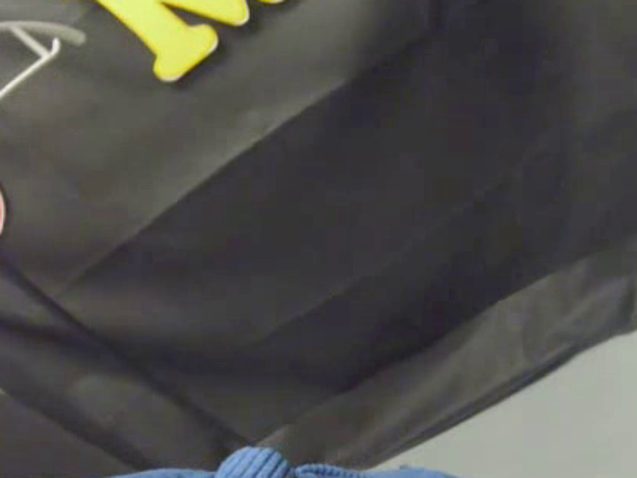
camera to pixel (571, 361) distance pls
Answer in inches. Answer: Roughly 40.3 in.
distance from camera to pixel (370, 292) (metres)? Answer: Approximately 0.955 m.
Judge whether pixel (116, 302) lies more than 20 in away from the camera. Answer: Yes
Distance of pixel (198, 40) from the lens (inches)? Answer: The camera is 26.9 in from pixel (198, 40).
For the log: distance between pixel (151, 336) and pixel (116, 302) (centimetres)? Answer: roughly 10.3 cm
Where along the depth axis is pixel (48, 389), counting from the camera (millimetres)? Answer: It's 944 mm away.
